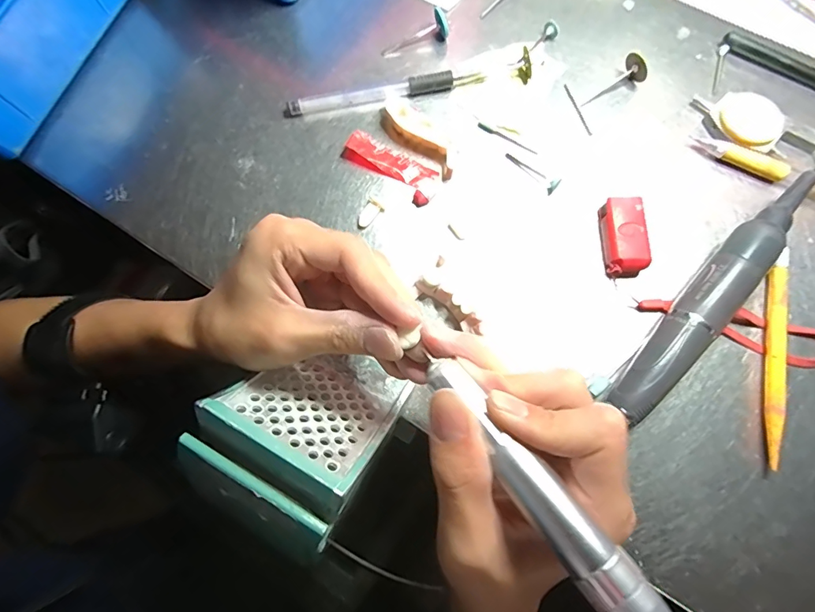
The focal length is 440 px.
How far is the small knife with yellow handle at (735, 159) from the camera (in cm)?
28.4
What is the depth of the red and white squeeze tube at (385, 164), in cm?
28.4
